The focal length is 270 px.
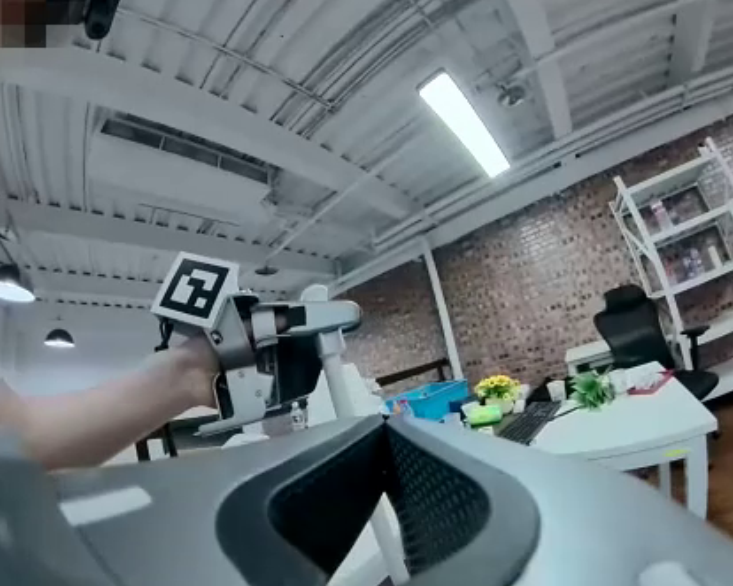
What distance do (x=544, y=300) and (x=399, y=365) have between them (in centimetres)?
212.0

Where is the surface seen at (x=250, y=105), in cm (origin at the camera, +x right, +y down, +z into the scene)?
(-89.4, -138.7, 168.0)

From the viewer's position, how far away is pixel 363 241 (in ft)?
12.314

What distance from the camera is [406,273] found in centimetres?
374.7

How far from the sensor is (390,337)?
3.867 metres

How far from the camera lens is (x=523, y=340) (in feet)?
8.521

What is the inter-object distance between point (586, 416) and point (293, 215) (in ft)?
9.286

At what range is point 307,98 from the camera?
1.721 m

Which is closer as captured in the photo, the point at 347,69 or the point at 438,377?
the point at 347,69

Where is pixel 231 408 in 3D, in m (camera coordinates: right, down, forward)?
(-0.125, 0.105, 0.225)

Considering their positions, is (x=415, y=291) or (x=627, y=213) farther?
(x=415, y=291)

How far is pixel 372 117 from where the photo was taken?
1.996m

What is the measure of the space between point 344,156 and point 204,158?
124.7 cm

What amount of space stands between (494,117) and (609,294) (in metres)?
1.889

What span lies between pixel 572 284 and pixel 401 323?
88.24 inches

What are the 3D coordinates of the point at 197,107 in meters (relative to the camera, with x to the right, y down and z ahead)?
(-1.136, -1.197, 1.391)

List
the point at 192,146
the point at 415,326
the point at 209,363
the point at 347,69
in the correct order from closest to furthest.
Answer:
1. the point at 209,363
2. the point at 347,69
3. the point at 192,146
4. the point at 415,326

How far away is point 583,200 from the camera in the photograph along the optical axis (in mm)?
2204

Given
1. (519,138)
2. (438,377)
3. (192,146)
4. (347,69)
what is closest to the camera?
(347,69)

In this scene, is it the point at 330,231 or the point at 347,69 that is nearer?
the point at 347,69

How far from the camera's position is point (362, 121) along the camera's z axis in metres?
2.021

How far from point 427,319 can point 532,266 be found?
1476 mm

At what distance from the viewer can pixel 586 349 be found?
1.910m
